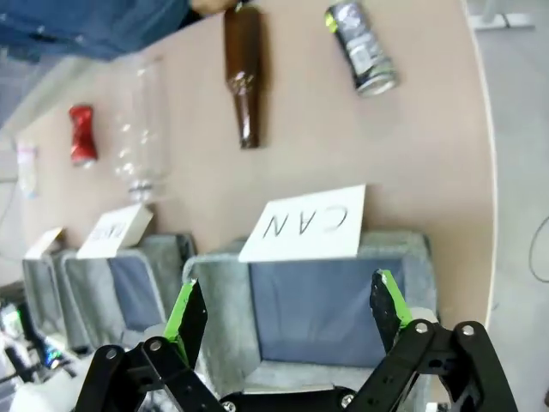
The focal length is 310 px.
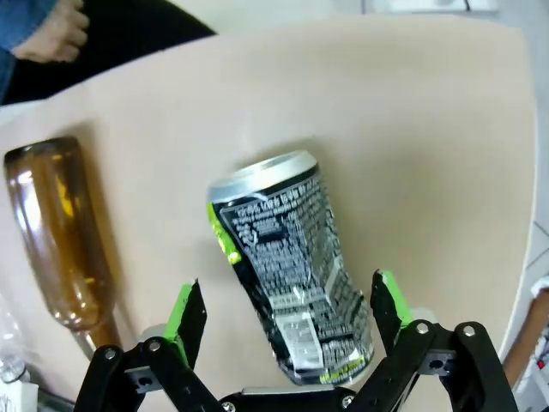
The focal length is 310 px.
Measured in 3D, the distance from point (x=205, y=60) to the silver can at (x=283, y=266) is eleven centimetres.
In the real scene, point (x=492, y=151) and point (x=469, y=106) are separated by three centimetres, point to point.
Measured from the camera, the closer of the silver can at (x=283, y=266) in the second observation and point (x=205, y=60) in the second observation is the silver can at (x=283, y=266) in the second observation.
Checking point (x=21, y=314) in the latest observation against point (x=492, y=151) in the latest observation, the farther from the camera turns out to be point (x=21, y=314) in the latest observation.
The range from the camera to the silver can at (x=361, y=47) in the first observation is thirty centimetres.
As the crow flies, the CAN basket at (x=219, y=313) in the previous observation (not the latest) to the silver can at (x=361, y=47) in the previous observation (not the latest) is thirty-nine centimetres.
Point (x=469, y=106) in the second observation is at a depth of thirteen centimetres.
